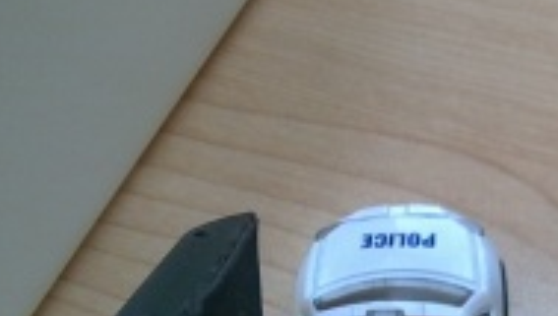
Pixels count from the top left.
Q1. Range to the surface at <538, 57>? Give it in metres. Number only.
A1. 0.160

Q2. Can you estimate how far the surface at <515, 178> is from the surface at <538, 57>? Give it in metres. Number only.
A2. 0.037

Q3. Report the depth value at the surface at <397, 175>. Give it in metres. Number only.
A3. 0.152

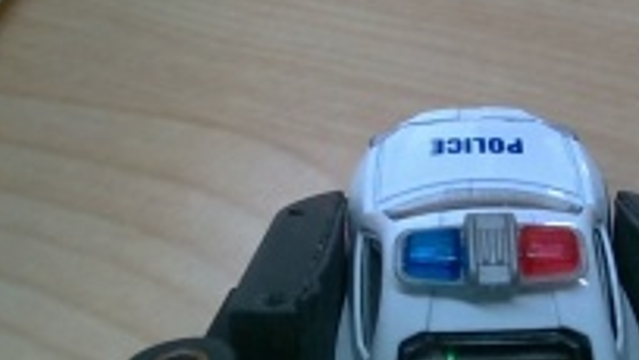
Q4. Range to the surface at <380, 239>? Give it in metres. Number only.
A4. 0.082

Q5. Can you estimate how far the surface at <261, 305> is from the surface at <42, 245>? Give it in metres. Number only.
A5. 0.088

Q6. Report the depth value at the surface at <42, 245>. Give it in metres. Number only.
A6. 0.142

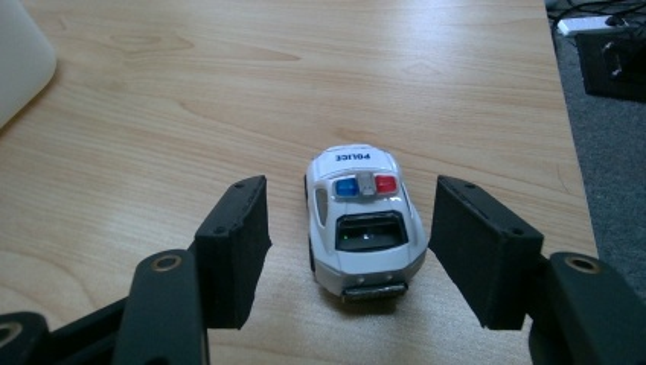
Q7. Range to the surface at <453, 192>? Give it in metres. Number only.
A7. 0.090

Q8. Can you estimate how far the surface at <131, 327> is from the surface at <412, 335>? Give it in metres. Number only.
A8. 0.098

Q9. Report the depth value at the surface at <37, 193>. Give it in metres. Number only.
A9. 0.158

